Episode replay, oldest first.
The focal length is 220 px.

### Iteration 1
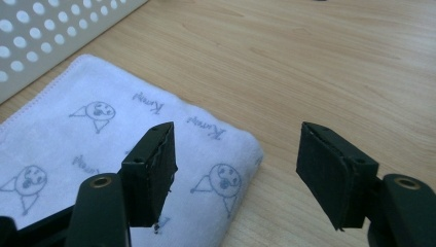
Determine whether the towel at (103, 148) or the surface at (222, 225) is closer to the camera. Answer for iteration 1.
the surface at (222, 225)

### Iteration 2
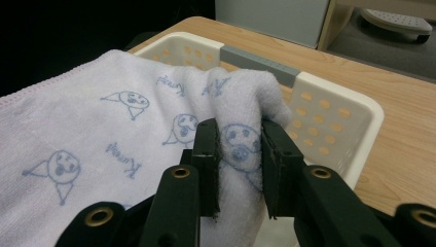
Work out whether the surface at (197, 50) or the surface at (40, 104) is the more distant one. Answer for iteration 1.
the surface at (197, 50)
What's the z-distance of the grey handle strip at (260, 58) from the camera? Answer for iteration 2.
197 mm

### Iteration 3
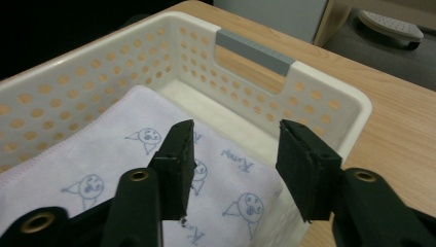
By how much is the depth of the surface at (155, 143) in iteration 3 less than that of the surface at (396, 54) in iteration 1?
42 mm
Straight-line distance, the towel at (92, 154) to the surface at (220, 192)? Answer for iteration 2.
69 mm
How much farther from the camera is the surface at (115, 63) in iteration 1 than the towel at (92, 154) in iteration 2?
119 mm
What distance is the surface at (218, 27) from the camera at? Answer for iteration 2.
426 mm
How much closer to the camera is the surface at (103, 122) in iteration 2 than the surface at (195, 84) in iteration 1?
90 mm
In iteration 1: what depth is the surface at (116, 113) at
159 mm
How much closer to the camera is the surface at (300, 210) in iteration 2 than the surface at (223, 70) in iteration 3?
155 mm
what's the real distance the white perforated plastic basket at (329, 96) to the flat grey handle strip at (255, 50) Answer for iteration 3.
71 mm
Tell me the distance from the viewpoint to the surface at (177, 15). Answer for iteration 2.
1225 mm
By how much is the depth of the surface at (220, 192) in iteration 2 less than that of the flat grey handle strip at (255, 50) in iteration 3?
105 mm
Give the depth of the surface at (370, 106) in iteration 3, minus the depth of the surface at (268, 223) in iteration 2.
-31 mm
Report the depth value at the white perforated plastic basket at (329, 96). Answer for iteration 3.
169 mm
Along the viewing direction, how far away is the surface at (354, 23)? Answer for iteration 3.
1589 mm
